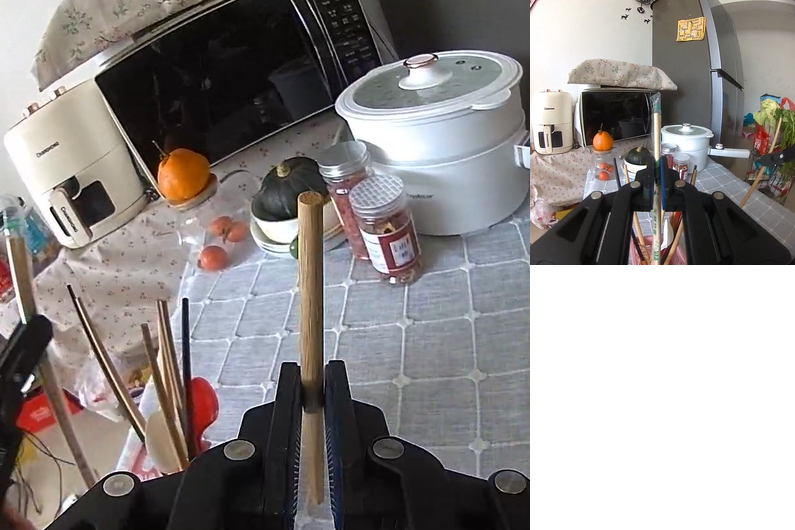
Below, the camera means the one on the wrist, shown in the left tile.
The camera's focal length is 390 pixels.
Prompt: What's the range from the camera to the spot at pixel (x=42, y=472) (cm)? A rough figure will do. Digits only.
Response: 89

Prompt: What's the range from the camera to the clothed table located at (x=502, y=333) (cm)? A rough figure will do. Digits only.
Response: 32

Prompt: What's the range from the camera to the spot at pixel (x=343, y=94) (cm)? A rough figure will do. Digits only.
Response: 46

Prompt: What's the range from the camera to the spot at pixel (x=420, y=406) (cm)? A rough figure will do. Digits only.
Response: 31

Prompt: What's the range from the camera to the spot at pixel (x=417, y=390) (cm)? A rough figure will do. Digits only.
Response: 32

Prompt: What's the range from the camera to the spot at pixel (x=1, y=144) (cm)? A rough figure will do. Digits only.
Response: 80

